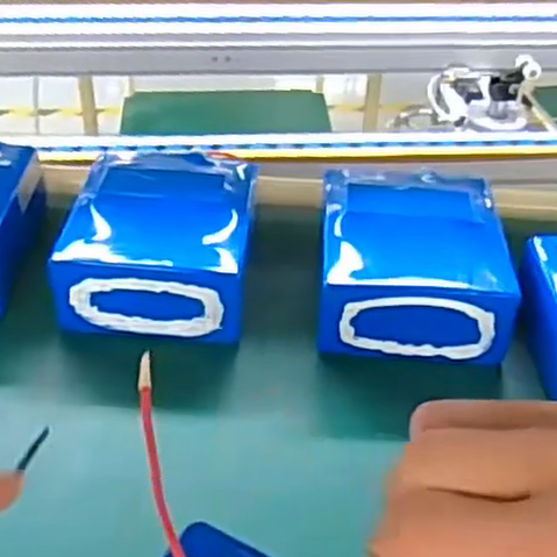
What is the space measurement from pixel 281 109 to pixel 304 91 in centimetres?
8.8

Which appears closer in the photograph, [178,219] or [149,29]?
[178,219]

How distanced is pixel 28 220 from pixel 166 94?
155.0 cm

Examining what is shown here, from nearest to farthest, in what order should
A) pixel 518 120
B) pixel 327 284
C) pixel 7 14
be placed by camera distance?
pixel 327 284 < pixel 518 120 < pixel 7 14

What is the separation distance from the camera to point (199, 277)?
614mm

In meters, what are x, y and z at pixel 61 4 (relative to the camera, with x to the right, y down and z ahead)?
(-0.389, -0.489, 1.459)

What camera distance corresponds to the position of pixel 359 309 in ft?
2.002

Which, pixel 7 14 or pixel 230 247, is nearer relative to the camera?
pixel 230 247

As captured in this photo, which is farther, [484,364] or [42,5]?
[42,5]

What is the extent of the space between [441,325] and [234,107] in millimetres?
1673

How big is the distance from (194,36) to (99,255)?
1.008 m

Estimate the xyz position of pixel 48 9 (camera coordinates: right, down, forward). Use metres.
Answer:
(-0.410, -0.477, 1.453)

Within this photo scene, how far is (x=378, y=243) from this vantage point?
2.040ft

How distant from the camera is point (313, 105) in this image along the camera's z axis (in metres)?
2.263

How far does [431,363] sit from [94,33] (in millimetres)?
1101

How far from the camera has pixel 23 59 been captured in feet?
5.055

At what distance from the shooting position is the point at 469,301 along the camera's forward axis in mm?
604

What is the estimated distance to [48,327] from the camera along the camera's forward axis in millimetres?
665

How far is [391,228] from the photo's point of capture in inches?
24.75

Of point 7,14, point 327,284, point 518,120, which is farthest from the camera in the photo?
point 7,14

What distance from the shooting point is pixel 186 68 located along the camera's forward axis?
1.563 m

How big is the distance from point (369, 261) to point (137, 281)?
0.558 feet

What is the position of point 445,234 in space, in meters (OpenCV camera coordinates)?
(0.125, -0.033, 0.625)
